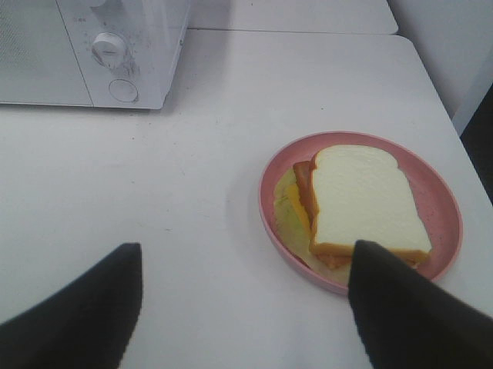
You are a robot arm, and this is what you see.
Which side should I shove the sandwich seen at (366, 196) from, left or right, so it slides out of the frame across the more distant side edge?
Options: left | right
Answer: right
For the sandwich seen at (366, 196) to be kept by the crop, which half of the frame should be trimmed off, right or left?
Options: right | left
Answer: left
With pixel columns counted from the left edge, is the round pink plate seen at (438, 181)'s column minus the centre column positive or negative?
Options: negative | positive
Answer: positive
